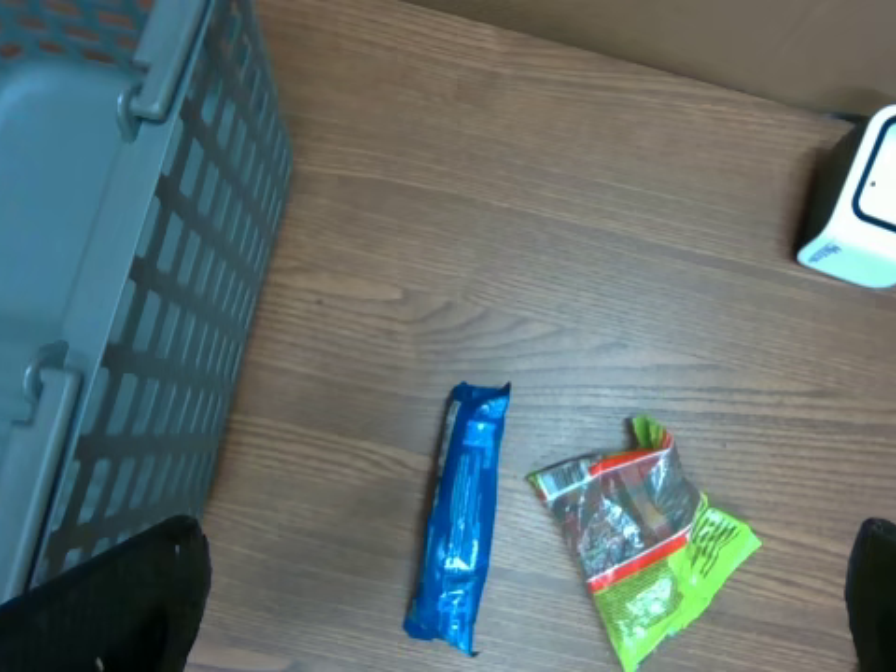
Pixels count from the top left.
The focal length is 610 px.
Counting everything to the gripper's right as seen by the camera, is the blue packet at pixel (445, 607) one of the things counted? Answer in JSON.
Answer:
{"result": "no"}
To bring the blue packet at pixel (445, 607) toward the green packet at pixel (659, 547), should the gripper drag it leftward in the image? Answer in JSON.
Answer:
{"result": "no"}
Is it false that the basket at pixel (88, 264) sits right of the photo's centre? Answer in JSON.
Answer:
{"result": "yes"}
